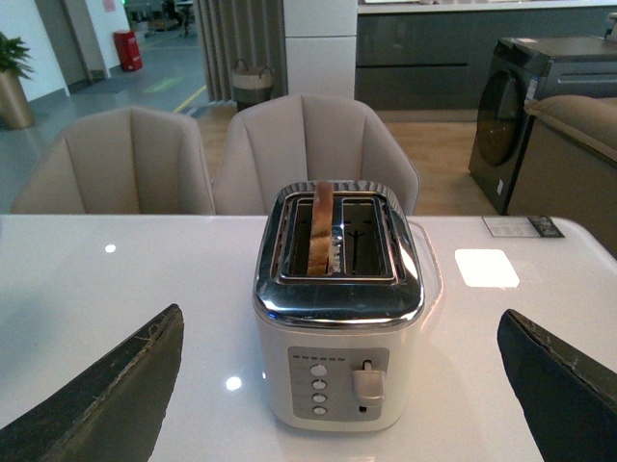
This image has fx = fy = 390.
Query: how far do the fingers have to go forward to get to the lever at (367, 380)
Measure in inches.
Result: 5.7 in.
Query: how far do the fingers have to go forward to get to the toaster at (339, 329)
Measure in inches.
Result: 5.9 in.
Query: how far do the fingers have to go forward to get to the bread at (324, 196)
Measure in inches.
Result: 11.4 in.
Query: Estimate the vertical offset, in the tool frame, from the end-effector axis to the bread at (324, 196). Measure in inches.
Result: Down by 3.8 in.
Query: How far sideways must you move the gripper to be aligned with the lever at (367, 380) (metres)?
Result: Right by 0.042 m.
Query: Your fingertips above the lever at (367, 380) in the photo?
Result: Yes.
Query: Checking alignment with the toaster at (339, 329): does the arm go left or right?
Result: Right.
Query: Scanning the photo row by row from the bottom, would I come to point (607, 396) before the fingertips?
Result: Yes.
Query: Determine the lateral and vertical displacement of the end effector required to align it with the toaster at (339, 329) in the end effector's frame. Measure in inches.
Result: Right by 0.6 in, down by 5.8 in.
